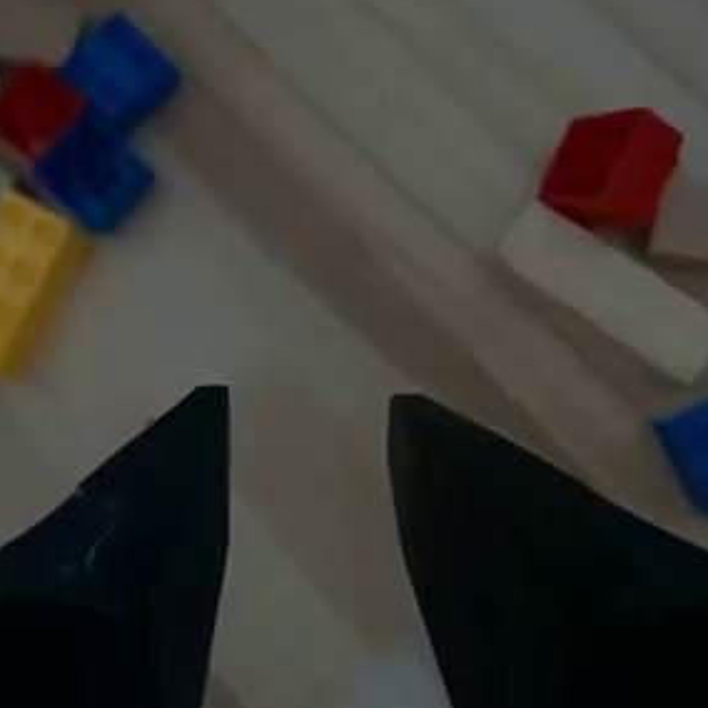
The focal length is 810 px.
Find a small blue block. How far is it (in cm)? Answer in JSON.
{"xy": [125, 78], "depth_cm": 30.1}
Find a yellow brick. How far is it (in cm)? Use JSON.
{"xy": [16, 275], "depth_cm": 29.5}
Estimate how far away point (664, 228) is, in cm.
25.9
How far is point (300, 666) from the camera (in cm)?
26.9
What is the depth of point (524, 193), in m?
0.28
